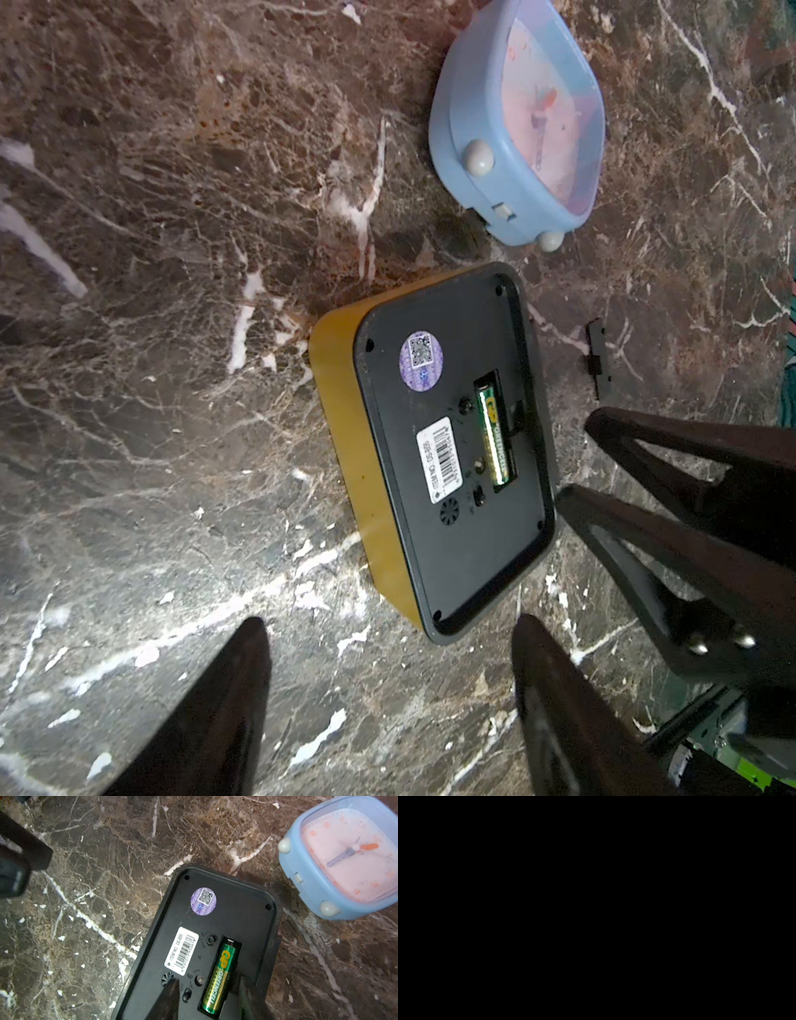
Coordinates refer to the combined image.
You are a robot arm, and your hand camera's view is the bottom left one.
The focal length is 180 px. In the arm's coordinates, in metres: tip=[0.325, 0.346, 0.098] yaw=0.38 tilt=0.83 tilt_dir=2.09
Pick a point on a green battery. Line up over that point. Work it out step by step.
Green battery: at (219, 977)
Going straight down, the gripper lands at: (217, 977)
Offset right in the picture ≈ 0.001 m
Offset up in the picture ≈ 0.001 m
Picture right, in the arm's axes = (cos(yaw), sin(yaw)) = (cos(0.38), sin(0.38)) = (0.929, 0.371)
Picture up, in the arm's axes = (-sin(yaw), cos(yaw)) = (-0.371, 0.929)
Move = offset right × picture right + offset up × picture up = 0.001 × (0.929, 0.371) + 0.001 × (-0.371, 0.929) = (0.001, 0.001) m
New position = tip + move = (0.325, 0.346) + (0.001, 0.001) = (0.326, 0.347) m
Distance to move = √(0.001² + 0.001²) = 0.001 m
Lined up already (within 0.02 m)? 0.001 < 0.02, so yes
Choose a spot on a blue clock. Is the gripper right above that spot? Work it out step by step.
Blue clock: at (352, 854)
Going straight down, the gripper lands at: (217, 977)
Offset right in the picture ≈ 0.113 m
Offset up in the picture ≈ 0.088 m
Picture right, in the arm's axes = (cos(yaw), sin(yaw)) = (cos(0.38), sin(0.38)) = (0.929, 0.371)
Picture up, in the arm's axes = (-sin(yaw), cos(yaw)) = (-0.371, 0.929)
Move = offset right × picture right + offset up × picture up = 0.113 × (0.929, 0.371) + 0.088 × (-0.371, 0.929) = (0.072, 0.124) m
New position = tip + move = (0.325, 0.346) + (0.072, 0.124) = (0.397, 0.470) m
Distance to move = √(0.072² + 0.124²) = 0.143 m
Lined up (within 0.02 m)? 0.143 ≥ 0.02, so no
